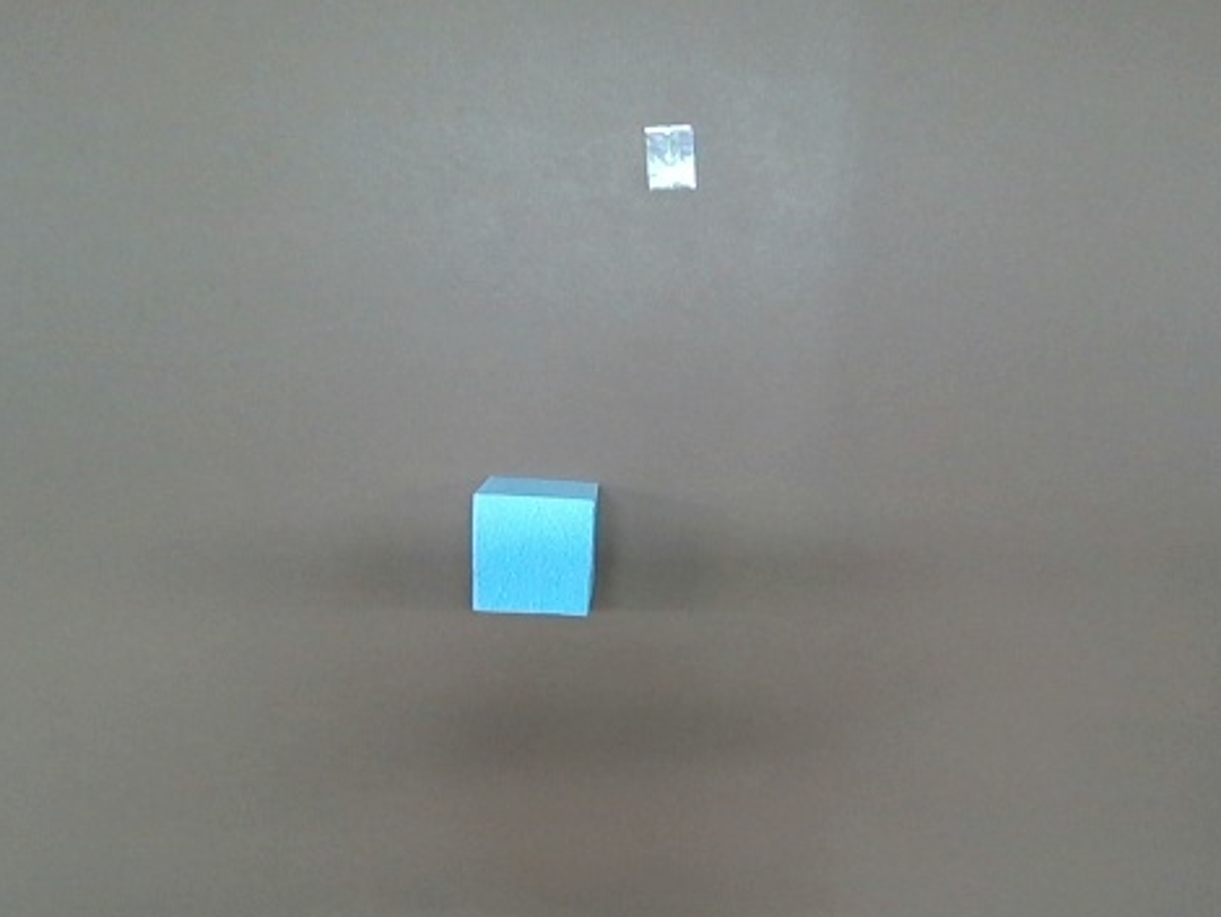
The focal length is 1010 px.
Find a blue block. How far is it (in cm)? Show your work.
Position in the image: (533, 523)
Opposite edges: (474, 544), (594, 548)
Apparent size = sqrt((594 - 474)**2 + (548 - 544)**2) = 120 px
True size ~ 6.0 cm
Distance = focal length * true size / apparent size = 1010 * 6.0 / 120 = 50.5 cm
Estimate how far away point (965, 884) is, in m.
0.638
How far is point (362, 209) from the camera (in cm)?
50.9
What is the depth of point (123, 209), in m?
0.504
